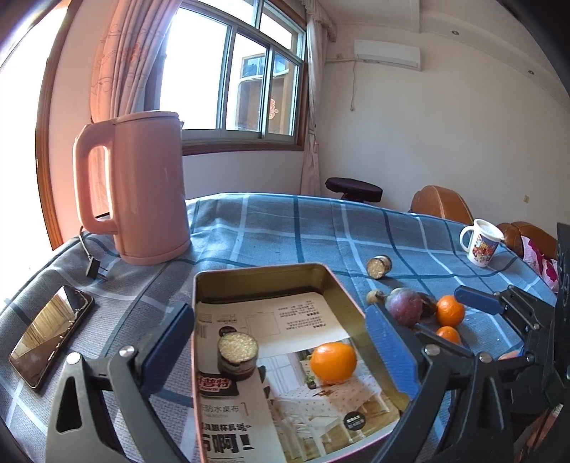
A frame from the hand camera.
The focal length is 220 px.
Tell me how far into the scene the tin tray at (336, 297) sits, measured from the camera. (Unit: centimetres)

22.8 cm.

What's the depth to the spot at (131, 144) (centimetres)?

22.2 cm.

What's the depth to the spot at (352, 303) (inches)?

7.7 in.

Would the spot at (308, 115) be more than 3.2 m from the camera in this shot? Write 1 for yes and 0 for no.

0

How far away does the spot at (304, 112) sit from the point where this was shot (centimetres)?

206.8 cm.

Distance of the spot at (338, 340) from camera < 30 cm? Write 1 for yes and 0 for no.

1

